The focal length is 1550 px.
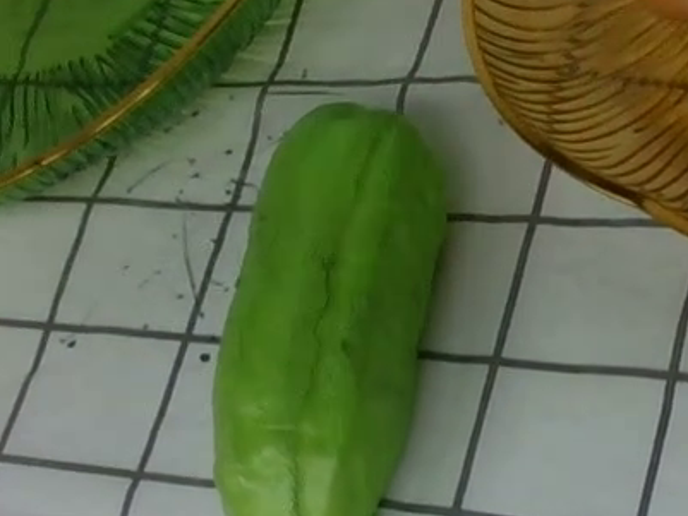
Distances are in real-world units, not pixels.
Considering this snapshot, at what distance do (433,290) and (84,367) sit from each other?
4.22 inches

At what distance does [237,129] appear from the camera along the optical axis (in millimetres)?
472

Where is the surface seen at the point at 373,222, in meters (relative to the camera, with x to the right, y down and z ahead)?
(0.007, -0.009, 0.384)

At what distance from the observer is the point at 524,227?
1.332 feet

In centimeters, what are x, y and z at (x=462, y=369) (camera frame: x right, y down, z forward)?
(2.9, 2.8, 39.5)

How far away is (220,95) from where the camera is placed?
481mm

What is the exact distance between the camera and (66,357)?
1.515 ft

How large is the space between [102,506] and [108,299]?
64mm

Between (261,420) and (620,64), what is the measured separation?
13.3 centimetres

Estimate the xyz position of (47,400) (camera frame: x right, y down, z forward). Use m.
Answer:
(-0.082, 0.041, 0.458)

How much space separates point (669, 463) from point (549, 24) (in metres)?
0.124

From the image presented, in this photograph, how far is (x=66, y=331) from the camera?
1.529 feet

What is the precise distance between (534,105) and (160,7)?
0.161 m

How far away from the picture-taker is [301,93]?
0.463m

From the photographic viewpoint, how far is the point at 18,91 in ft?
1.704

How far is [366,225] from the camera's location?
0.383 m

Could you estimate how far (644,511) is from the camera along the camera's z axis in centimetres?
35.3

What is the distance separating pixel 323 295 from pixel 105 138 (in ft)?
0.328
